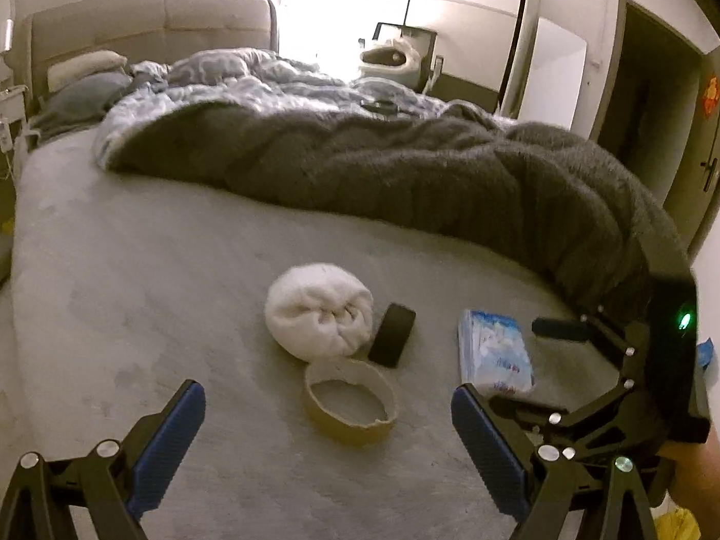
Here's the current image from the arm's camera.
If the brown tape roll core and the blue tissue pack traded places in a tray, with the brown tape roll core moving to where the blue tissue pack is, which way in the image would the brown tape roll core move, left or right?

Right

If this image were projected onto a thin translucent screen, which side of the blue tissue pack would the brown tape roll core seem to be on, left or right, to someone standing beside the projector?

Left

